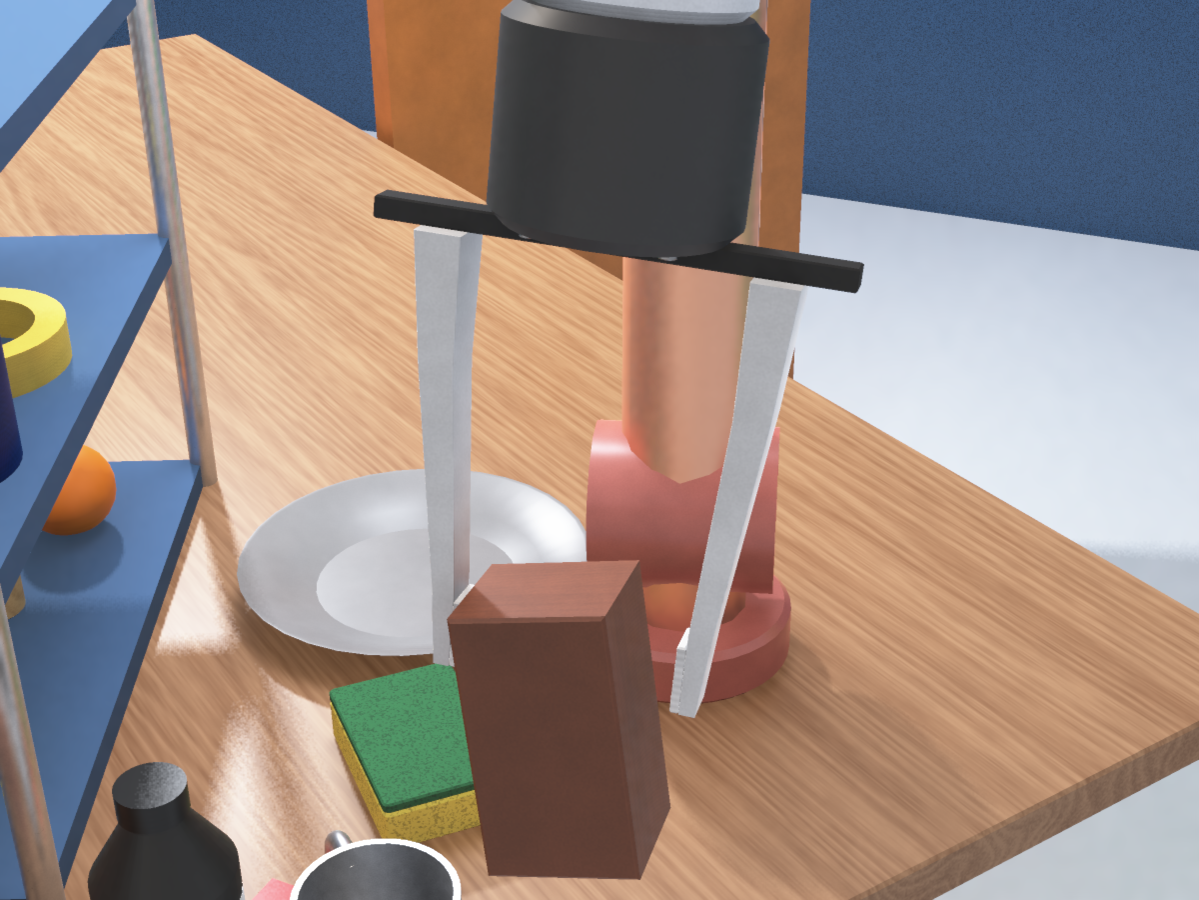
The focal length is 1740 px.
Checking the sponge at (408,752) against the block at (562,719), the one with less depth is the block.
Along the camera's viewing axis, the surface at (765,47) is 15.9 inches out.
The vector from the plate at (377,557) to the block at (562,719) has a length of 27.5 inches.
For the surface at (642,799) versus the plate at (377,557), the deeper object is the plate at (377,557).
